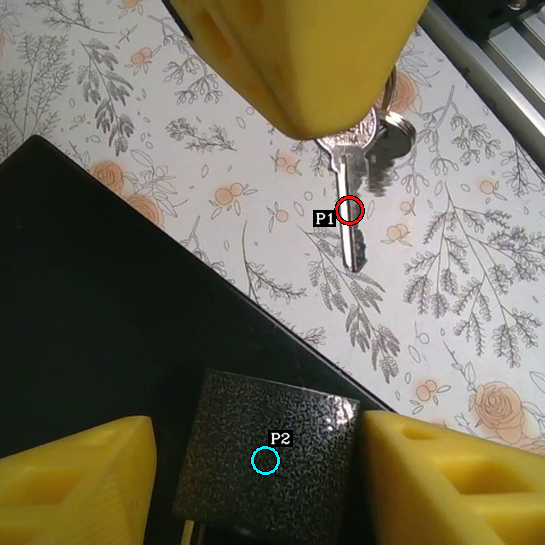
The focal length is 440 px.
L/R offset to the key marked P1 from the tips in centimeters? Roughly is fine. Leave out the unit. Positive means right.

2

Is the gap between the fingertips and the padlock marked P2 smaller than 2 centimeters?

yep

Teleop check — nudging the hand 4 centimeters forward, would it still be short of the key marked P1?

nope

